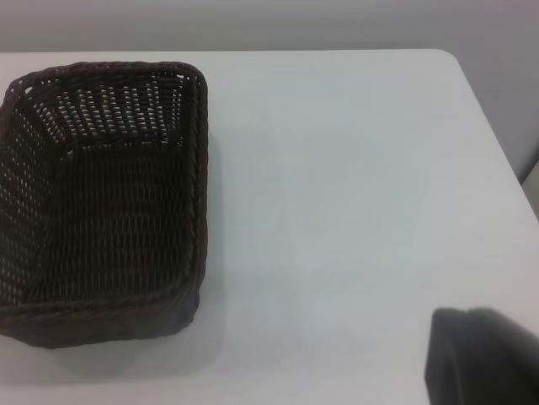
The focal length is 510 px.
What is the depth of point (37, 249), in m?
0.473
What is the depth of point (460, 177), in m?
0.540
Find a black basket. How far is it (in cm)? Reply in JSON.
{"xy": [109, 317], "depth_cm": 35.2}
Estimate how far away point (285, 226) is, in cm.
50.5
